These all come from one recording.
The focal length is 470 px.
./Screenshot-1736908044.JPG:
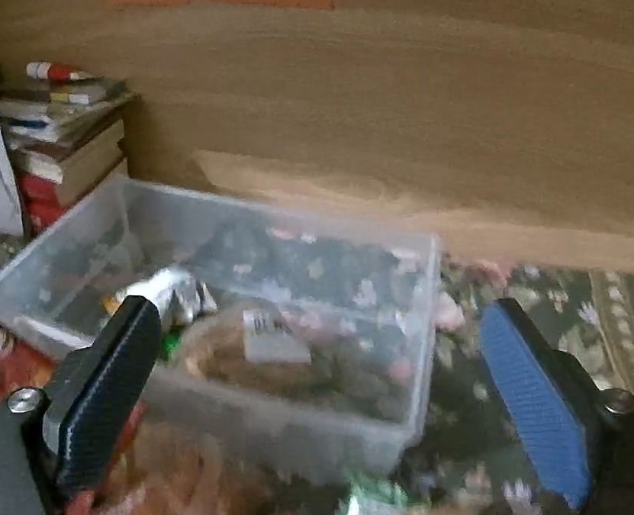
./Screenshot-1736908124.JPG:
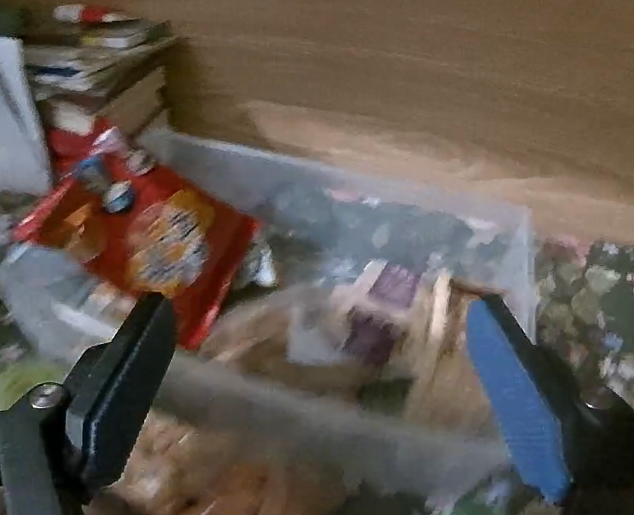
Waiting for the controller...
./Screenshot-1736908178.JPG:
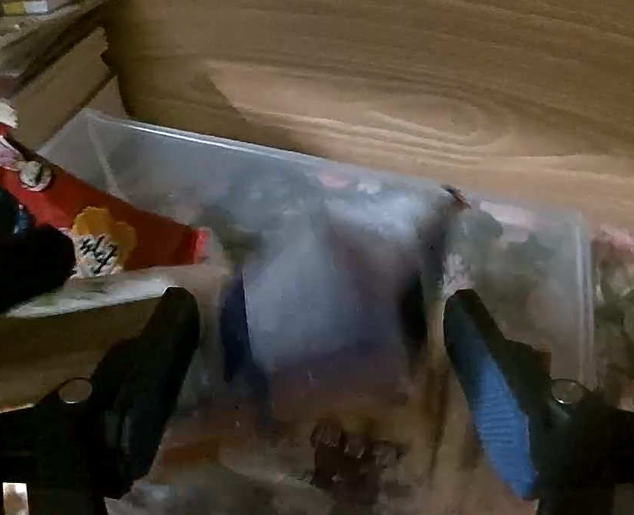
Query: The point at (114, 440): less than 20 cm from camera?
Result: Yep.
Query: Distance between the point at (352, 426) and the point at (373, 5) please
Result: 19.0 cm.
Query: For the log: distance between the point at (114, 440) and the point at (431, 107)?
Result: 22.8 cm.
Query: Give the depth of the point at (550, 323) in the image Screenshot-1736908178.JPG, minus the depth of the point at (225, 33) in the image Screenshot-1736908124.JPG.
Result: -17.7 cm.
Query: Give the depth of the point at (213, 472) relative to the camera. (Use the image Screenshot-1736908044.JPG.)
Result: 19.1 cm.
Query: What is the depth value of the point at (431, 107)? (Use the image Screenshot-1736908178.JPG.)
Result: 24.3 cm.
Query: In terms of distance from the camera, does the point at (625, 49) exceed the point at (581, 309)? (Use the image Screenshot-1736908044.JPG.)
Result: Nope.
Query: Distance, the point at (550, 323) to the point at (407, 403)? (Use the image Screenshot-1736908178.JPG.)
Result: 5.6 cm.
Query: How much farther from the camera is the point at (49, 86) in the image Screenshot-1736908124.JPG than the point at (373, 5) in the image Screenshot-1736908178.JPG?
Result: 6.6 cm.
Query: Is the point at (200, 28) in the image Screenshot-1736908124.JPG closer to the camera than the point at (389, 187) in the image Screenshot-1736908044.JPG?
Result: Yep.
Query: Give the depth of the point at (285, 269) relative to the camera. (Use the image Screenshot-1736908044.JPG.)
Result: 36.0 cm.
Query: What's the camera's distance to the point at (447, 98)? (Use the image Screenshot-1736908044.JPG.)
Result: 32.4 cm.
